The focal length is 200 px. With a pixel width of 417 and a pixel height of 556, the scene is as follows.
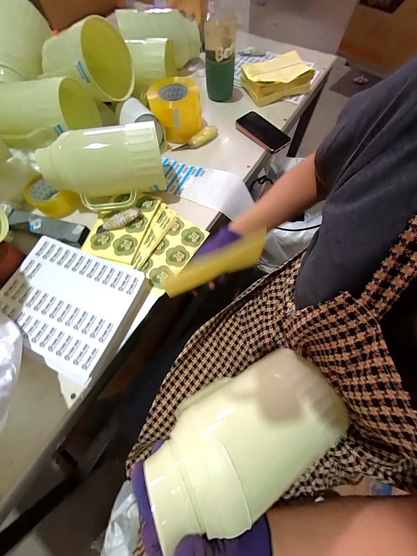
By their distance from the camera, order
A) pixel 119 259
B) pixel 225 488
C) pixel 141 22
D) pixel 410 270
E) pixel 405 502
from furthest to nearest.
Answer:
pixel 141 22
pixel 119 259
pixel 405 502
pixel 225 488
pixel 410 270

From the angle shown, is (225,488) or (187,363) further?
(187,363)

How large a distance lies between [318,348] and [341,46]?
6.368 ft

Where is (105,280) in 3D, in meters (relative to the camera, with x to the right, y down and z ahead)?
(-0.206, 0.007, 0.406)

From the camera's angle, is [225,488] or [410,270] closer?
[410,270]

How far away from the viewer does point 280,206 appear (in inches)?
15.88

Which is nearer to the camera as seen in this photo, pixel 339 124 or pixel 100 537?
pixel 339 124

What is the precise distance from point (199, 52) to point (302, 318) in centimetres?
104.2

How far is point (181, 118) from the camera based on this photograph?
546 millimetres

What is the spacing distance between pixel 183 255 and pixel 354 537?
47.8 centimetres

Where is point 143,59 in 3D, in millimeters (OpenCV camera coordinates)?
(-169, -570, 540)

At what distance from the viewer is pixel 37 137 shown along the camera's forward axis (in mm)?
463

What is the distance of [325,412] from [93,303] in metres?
0.411

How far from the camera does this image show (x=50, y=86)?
421mm

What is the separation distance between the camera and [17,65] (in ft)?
1.660

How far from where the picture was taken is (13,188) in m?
0.507

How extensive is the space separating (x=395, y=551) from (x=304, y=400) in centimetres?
17.5

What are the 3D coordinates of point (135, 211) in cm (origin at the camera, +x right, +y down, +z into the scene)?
(-16.3, -14.6, 45.7)

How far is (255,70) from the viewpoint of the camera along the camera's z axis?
24.62 inches

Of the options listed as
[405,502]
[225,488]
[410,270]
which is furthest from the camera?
[405,502]

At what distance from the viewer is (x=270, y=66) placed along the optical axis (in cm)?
63.3

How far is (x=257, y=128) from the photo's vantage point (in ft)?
1.960

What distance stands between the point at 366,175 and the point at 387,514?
40.4cm
